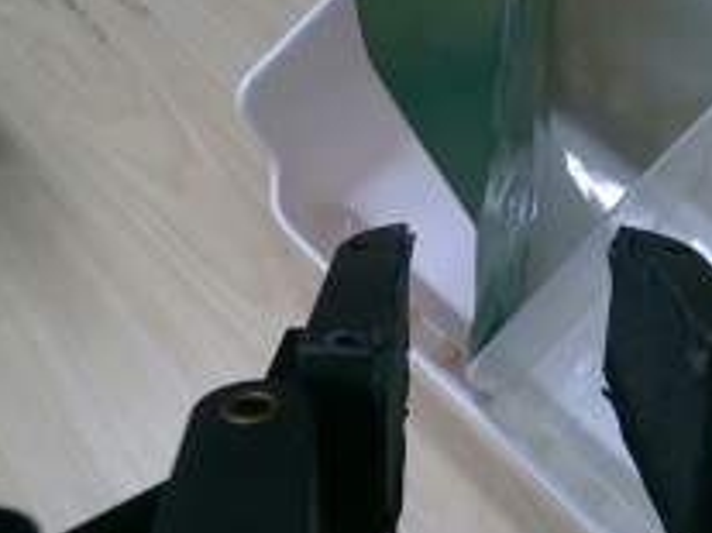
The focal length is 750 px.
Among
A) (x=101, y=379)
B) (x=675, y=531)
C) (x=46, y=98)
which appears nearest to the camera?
(x=675, y=531)

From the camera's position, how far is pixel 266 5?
1.277 feet

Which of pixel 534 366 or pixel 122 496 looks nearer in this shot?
pixel 534 366

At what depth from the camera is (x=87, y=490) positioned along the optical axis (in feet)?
1.080

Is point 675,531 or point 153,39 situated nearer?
point 675,531

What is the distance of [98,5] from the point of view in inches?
16.94

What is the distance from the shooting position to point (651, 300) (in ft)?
0.277

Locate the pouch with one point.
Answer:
[466, 42]

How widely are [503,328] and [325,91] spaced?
0.374 feet

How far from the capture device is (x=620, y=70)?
280 millimetres

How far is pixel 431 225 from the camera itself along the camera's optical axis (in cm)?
31.4

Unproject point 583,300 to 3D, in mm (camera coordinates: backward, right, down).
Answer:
(-267, 83, 13)

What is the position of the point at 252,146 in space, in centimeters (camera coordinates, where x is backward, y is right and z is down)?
(-36.1, -4.8, -5.8)

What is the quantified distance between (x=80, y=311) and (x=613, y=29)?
10.42 inches

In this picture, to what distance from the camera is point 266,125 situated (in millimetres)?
269

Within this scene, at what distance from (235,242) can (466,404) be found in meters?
0.152

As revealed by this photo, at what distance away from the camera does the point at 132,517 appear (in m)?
0.068

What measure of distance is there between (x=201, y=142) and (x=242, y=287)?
82mm
